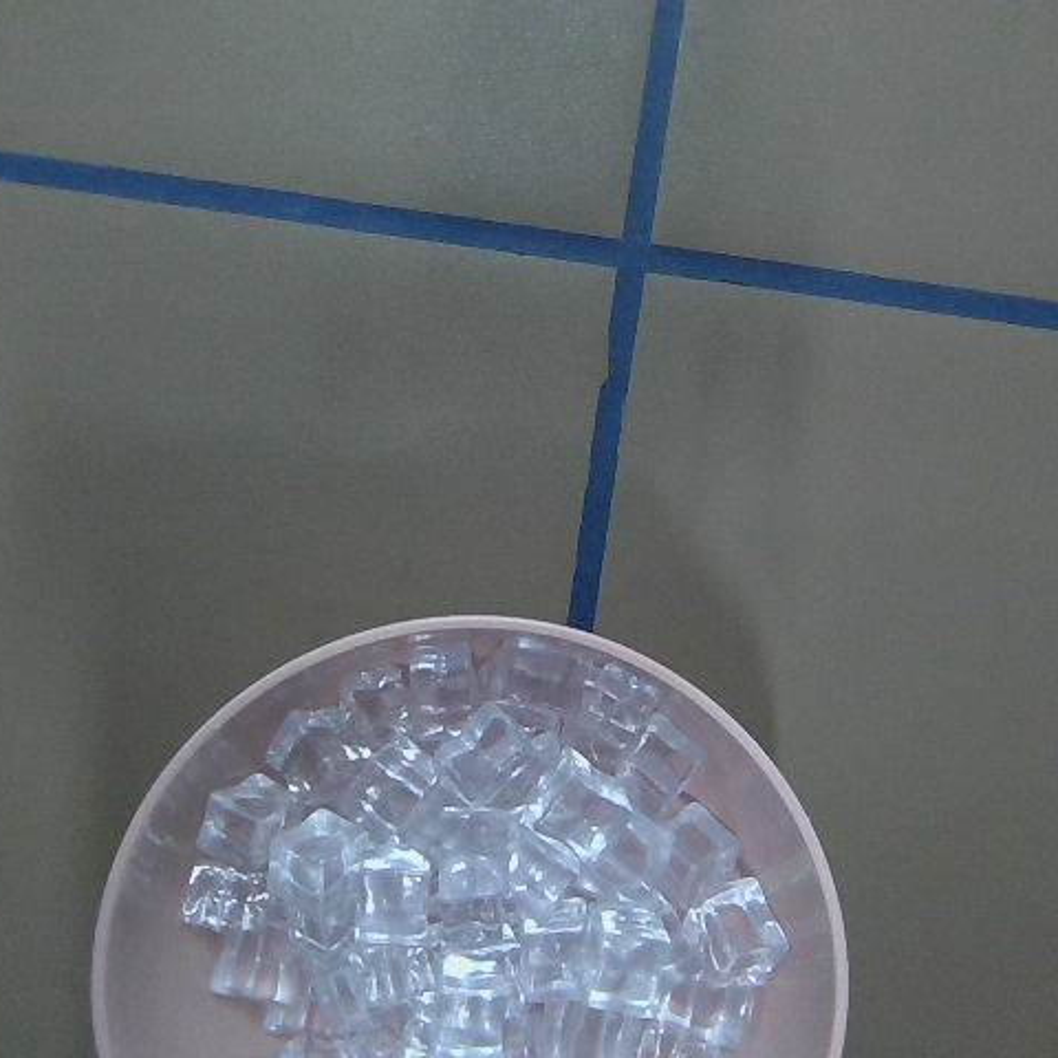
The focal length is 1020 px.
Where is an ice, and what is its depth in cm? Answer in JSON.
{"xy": [243, 816], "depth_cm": 31.3}
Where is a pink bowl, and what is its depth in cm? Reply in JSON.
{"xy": [155, 1008], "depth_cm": 29.4}
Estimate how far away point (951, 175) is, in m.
0.362
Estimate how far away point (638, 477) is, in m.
0.364
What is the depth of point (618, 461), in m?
0.364
